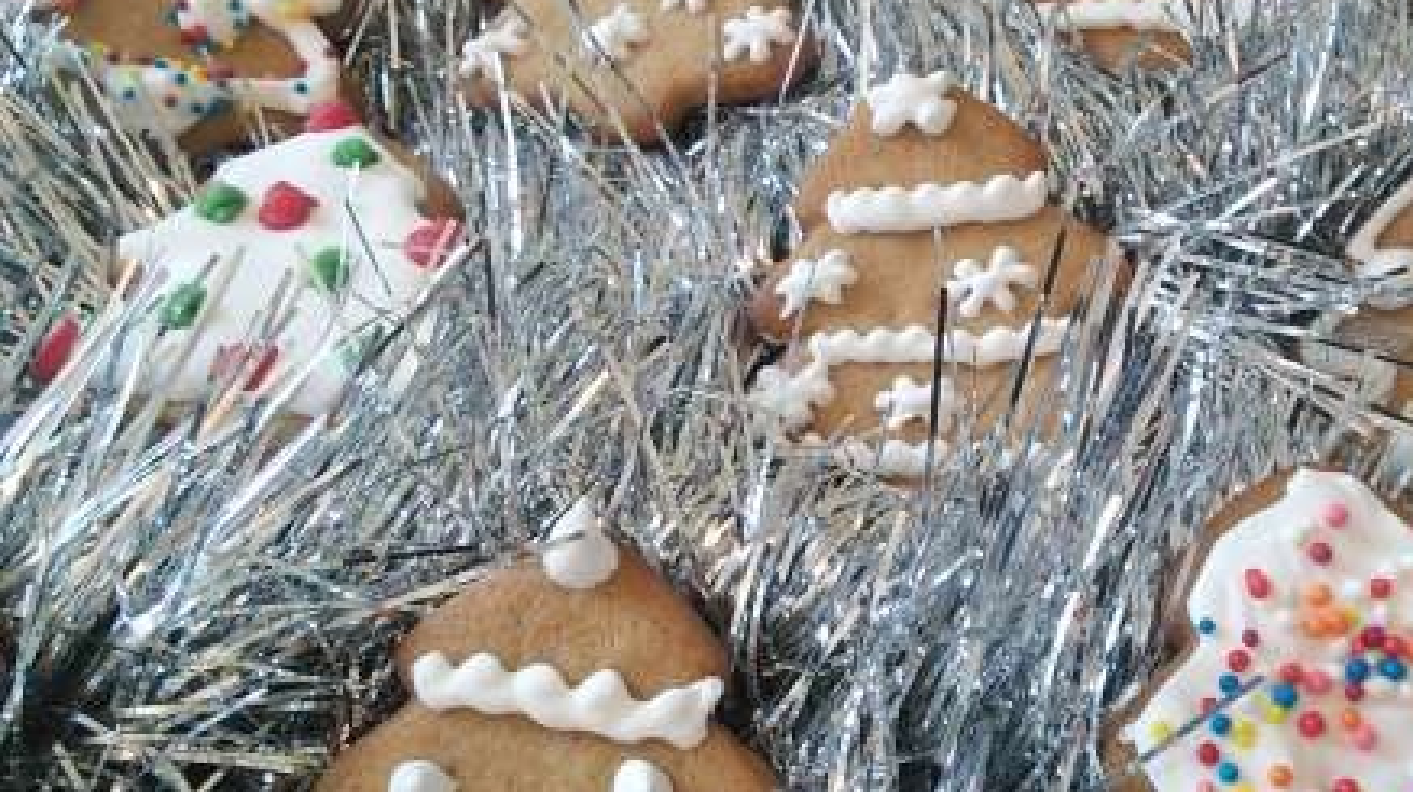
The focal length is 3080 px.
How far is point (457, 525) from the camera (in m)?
0.512
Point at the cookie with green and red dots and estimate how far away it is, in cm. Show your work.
Position in the image: (289, 266)
Opposite edges: (143, 379), (418, 169)
Size in the image = √((418 − 143)² + (379 − 169)²) = 346 px
Real size ≈ 6.4 cm
Depth = focal length × real size ÷ size in the image = 3080 × 6.4 ÷ 346 = 57.0 cm
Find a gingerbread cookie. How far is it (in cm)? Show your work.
Position in the image: (897, 269)
Opposite edges: (848, 450), (991, 108)
Size in the image = √((991 − 848)² + (450 − 108)²) = 371 px
Real size ≈ 6.9 cm
Depth = focal length × real size ÷ size in the image = 3080 × 6.9 ÷ 371 = 57.3 cm
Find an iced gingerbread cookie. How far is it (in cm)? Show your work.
Position in the image: (557, 686)
Opposite edges: (321, 777), (725, 664)
Size in the image = √((725 − 321)² + (777 − 664)²) = 420 px
Real size ≈ 6.7 cm
Depth = focal length × real size ÷ size in the image = 3080 × 6.7 ÷ 420 = 49.1 cm
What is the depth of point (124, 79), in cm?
60.9
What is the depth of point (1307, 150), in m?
0.567
